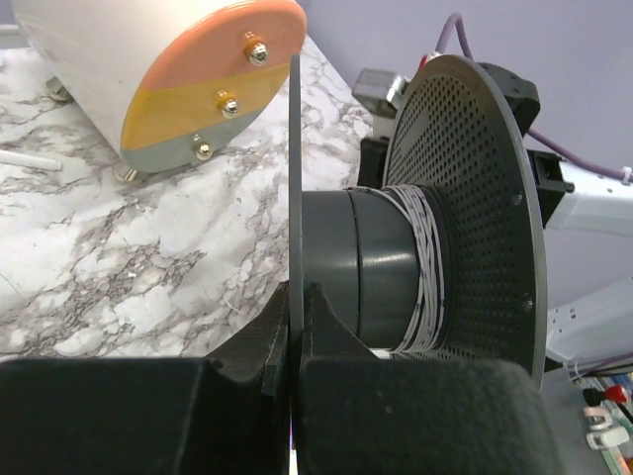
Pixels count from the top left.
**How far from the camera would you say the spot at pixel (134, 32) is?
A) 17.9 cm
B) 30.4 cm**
B

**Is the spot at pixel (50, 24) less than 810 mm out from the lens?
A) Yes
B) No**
A

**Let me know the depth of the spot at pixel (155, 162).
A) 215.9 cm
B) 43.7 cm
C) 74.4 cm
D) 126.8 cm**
B

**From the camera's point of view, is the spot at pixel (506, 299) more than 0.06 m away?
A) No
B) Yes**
B

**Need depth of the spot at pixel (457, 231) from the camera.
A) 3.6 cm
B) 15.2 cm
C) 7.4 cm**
B

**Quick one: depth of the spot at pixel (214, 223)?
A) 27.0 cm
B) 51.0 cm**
B

